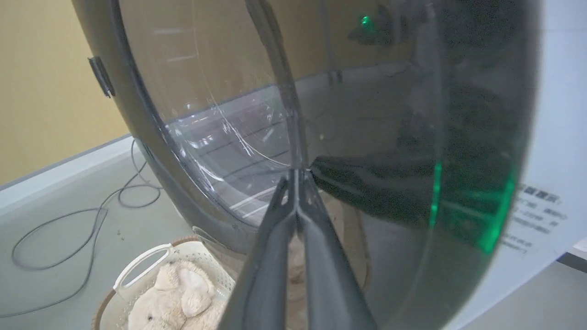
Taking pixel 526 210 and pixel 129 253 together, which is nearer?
pixel 526 210

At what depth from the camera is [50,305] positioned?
0.51m

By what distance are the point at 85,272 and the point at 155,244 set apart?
183 mm

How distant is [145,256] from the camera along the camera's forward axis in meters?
0.43

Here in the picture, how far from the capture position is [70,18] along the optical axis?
0.69 m

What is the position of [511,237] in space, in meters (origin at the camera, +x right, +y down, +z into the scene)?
(0.134, 0.045, 0.131)

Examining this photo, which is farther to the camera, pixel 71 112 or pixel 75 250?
pixel 71 112

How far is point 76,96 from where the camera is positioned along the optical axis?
0.79 m

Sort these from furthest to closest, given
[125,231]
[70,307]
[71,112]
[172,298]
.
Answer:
[71,112]
[125,231]
[70,307]
[172,298]

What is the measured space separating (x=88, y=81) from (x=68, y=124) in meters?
0.17

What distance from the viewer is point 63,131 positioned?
790mm

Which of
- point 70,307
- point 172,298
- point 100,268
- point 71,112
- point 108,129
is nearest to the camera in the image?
point 172,298

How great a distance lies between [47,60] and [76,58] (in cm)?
8.3

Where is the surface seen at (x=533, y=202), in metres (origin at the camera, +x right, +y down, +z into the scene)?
(0.132, 0.021, 0.116)

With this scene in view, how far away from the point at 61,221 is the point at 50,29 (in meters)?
0.62

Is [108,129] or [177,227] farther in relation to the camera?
[108,129]

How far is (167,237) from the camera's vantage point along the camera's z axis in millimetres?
663

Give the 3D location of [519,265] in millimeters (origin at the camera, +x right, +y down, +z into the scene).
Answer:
(148, 66, 138)

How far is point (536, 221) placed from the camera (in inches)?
4.71

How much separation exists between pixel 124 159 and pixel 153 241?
1.691 ft

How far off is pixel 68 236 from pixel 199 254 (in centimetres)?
52.6

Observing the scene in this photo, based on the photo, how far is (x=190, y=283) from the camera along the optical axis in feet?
1.43

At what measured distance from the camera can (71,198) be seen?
792 millimetres
